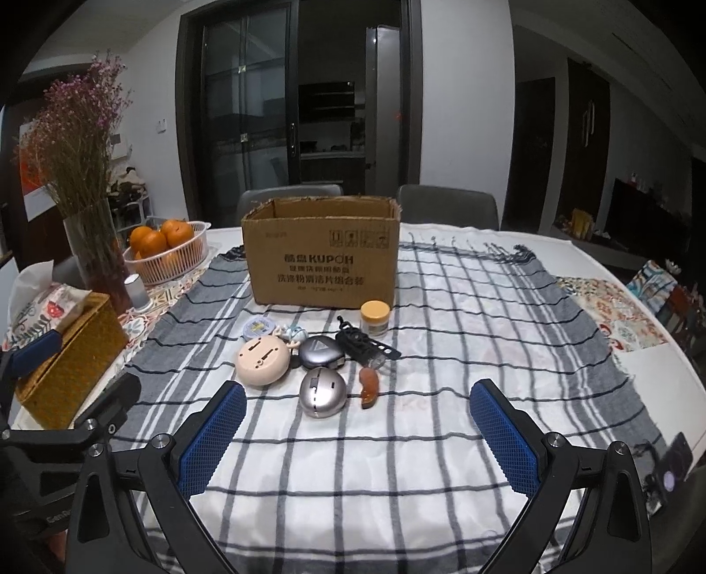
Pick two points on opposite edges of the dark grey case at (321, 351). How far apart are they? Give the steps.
Actual size ~ 5.6 cm
Edges: (298, 352), (343, 351)
Size in the image = sqrt((343 - 298)**2 + (352 - 351)**2) = 45 px
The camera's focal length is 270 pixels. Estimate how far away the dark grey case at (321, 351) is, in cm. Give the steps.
Distance from the camera = focal length * actual size / size in the image = 270 * 5.6 / 45 = 33.6 cm
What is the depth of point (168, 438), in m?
0.062
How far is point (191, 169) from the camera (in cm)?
144.7
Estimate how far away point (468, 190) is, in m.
0.835
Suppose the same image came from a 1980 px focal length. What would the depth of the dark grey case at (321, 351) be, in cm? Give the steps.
Distance from the camera = focal length * actual size / size in the image = 1980 * 5.6 / 45 = 246.4 cm
